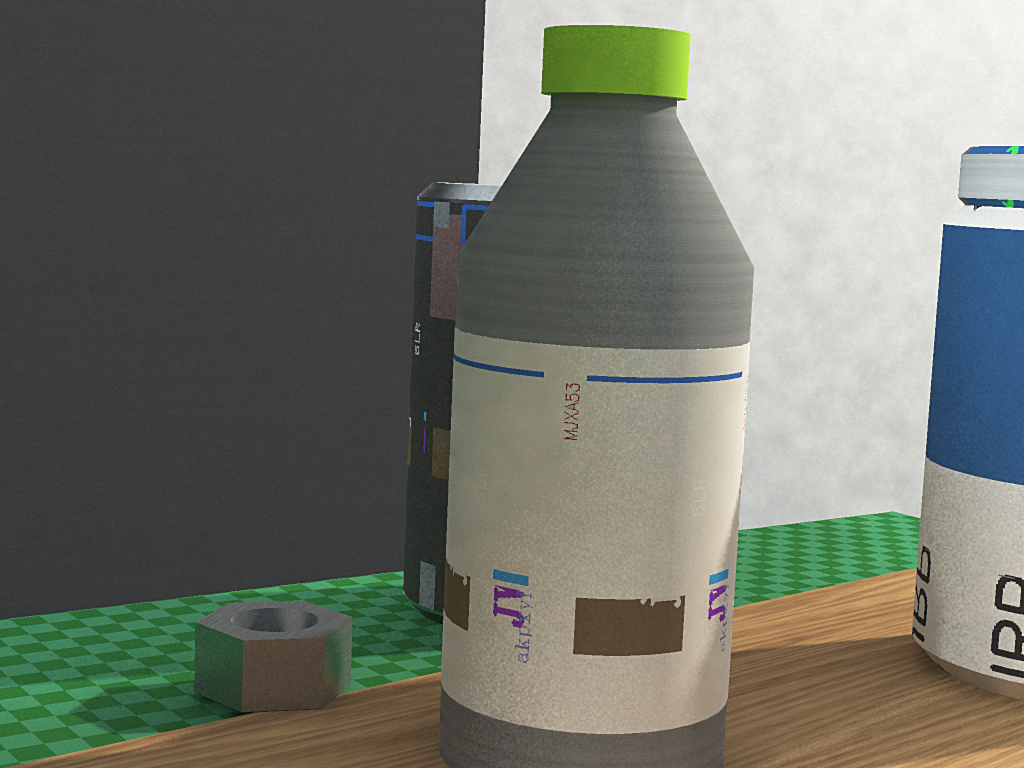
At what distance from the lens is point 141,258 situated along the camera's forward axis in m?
0.786

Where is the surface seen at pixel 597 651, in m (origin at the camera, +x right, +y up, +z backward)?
(0.017, -0.052, -0.317)

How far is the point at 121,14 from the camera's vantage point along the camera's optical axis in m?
0.765

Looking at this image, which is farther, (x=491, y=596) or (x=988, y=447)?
(x=988, y=447)

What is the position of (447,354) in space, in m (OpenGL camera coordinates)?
(-0.017, 0.008, -0.439)

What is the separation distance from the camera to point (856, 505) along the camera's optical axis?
10.490ft

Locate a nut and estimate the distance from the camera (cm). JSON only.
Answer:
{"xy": [273, 658], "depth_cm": 36.7}

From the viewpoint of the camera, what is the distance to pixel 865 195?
10.233 feet

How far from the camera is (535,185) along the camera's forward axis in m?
0.321

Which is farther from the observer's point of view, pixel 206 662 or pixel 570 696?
pixel 206 662

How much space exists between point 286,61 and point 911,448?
2551 mm

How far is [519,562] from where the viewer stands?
31.9cm

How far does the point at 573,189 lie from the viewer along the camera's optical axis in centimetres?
31.6

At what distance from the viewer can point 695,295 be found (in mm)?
313

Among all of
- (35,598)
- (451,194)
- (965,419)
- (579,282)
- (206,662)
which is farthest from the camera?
(35,598)

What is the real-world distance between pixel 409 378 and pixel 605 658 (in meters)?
0.573

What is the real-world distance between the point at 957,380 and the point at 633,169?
13.3 centimetres

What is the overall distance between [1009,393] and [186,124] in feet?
1.650
